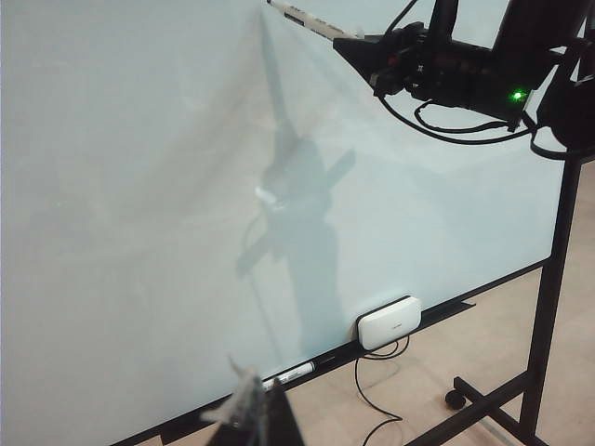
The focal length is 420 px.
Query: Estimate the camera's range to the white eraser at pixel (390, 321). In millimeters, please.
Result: Maybe 730 millimeters.
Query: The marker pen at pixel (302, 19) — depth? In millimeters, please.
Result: The depth is 476 millimeters.
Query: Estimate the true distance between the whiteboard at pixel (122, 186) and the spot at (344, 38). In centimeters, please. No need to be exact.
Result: About 30 centimeters.
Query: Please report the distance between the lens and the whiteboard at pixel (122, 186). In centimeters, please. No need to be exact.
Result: Somewhere near 49 centimeters.
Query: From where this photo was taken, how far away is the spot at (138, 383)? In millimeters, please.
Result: The camera is 568 millimeters from the spot at (138, 383).
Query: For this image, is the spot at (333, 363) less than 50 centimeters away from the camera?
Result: No
